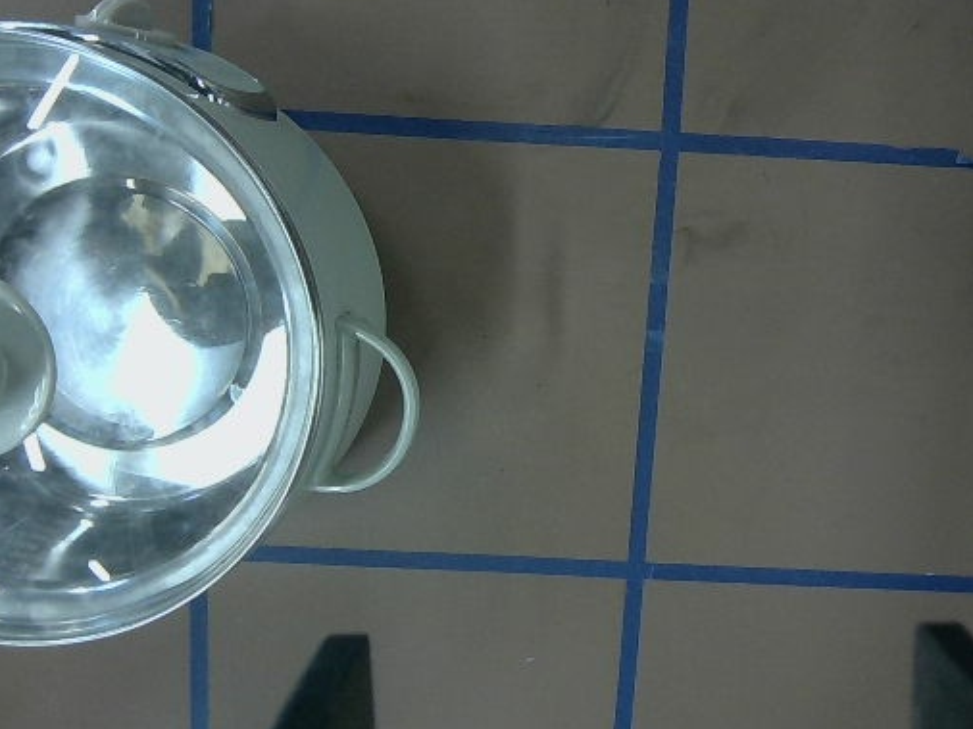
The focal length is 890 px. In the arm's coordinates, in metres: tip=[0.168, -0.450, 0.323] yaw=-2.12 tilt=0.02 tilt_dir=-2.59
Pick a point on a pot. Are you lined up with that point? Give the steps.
Pot: pixel (170, 347)
Going straight down, the gripper lands at: (585, 365)
Error right in the picture ≈ -0.195 m
Error up in the picture ≈ 0.022 m
Picture right, in the arm's axes = (cos(yaw), sin(yaw)) = (cos(-2.12), sin(-2.12)) = (-0.522, -0.853)
Picture up, in the arm's axes = (-sin(yaw), cos(yaw)) = (0.853, -0.522)
Move = error right × picture right + error up × picture up = -0.195 × (-0.522, -0.853) + 0.022 × (0.853, -0.522) = (0.121, 0.155) m
New position = tip + move = (0.168, -0.450) + (0.121, 0.155) = (0.289, -0.295) m
Distance to move = √(0.121² + 0.155²) = 0.197 m
Lined up (within 0.02 m)? 0.197 ≥ 0.02, so no
